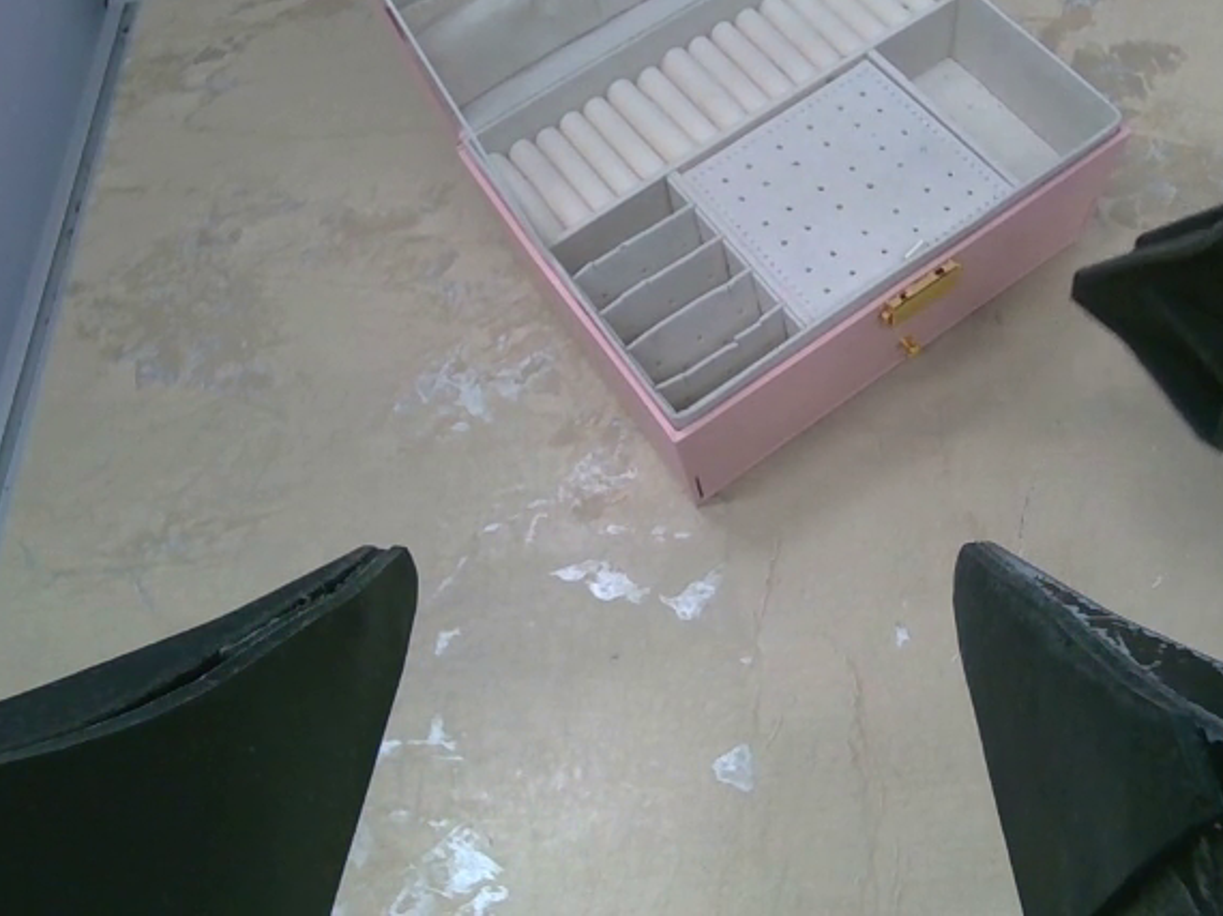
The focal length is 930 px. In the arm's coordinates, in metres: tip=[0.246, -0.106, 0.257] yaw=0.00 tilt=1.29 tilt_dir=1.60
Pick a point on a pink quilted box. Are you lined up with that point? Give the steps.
Pink quilted box: at (786, 153)
Where the gripper would land if lowered straight down: (754, 741)
Offset right in the picture ≈ 0.020 m
Offset up in the picture ≈ 0.224 m
Picture right, in the arm's axes = (cos(yaw), sin(yaw)) = (cos(0.00), sin(0.00)) = (1.000, 0.000)
Picture up, in the arm's axes = (-sin(yaw), cos(yaw)) = (0.000, 1.000)
Move = offset right · picture right + offset up · picture up = 0.020 · (1.000, 0.000) + 0.224 · (0.000, 1.000) = (0.020, 0.224) m
New position = tip + move = (0.246, -0.106) + (0.020, 0.224) = (0.266, 0.118) m
Length of the move = √(0.020² + 0.224²) = 0.225 m
Lined up (within 0.02 m)? 0.225 ≥ 0.02, so no
